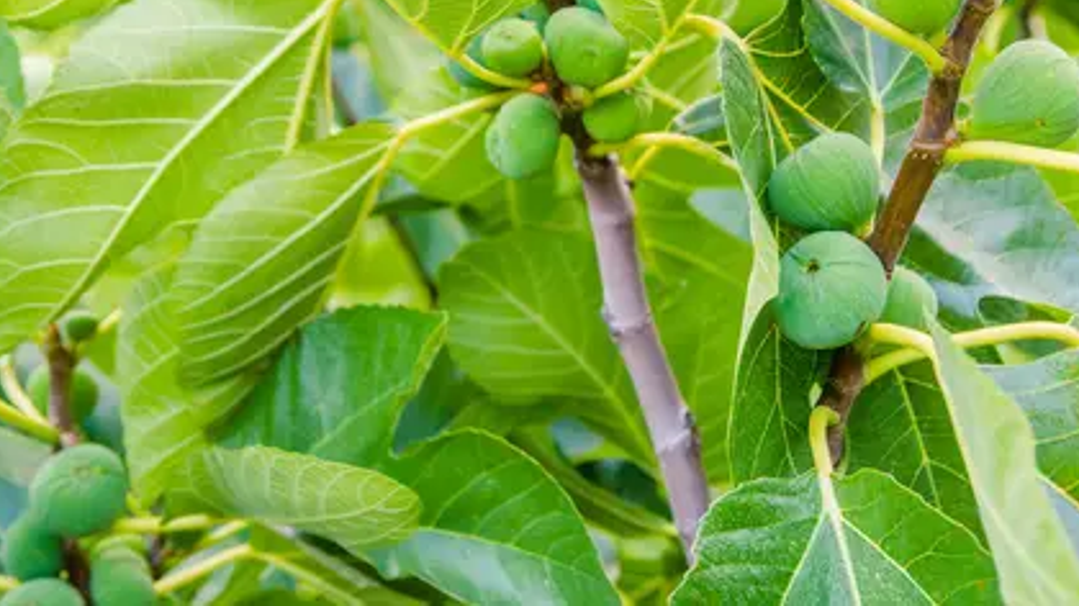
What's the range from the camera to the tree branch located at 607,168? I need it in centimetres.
about 68.1 cm

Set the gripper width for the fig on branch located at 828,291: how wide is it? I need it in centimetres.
about 3.3 cm

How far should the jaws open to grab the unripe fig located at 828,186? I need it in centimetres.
about 3.2 cm

